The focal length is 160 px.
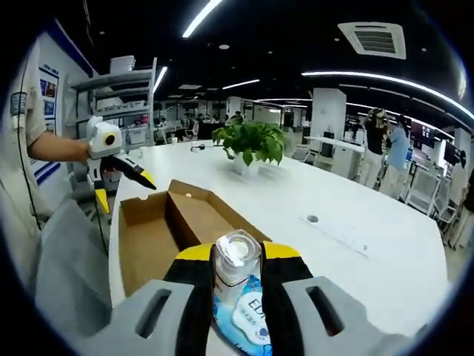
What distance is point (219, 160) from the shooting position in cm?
108.5

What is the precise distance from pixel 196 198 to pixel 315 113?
18.941 ft

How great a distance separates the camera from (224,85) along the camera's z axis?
5.41m

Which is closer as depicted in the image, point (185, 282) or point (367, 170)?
point (185, 282)

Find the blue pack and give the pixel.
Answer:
(248, 320)

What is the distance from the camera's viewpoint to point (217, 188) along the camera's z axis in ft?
2.17

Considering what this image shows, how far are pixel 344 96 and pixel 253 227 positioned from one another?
20.967 feet

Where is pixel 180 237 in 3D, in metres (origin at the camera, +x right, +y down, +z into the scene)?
(-0.148, 0.159, 0.361)

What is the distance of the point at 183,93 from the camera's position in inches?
217.37

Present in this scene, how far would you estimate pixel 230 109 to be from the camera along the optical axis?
5905 millimetres

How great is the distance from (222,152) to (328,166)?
3.58m

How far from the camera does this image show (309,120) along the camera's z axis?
531.7cm

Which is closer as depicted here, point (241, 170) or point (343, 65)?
point (241, 170)

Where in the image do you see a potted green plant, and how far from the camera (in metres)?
(251, 142), 0.703 metres

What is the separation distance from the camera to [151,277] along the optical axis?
23.7 cm

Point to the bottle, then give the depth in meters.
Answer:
(237,268), 0.091 meters

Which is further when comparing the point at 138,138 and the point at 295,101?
the point at 295,101

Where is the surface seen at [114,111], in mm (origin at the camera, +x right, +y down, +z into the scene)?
(-2290, -1200, 2058)

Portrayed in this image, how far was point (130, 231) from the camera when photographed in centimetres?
35.1

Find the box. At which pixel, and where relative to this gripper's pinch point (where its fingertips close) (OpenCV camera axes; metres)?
(167, 223), offset (-0.224, 0.087, 0.292)

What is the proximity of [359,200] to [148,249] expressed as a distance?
2.727 ft
